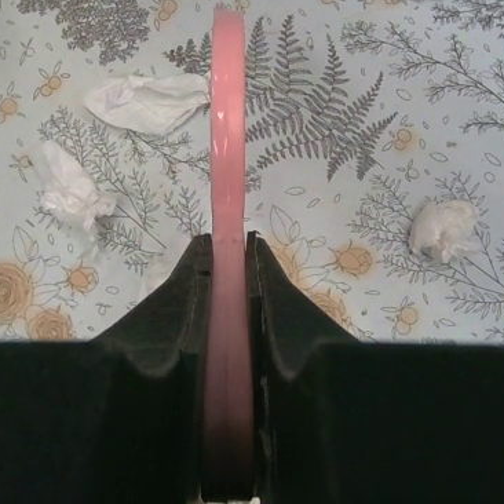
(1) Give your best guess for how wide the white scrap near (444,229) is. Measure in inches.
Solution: roughly 1.4 inches
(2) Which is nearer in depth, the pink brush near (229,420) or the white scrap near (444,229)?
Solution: The pink brush is closer to the camera.
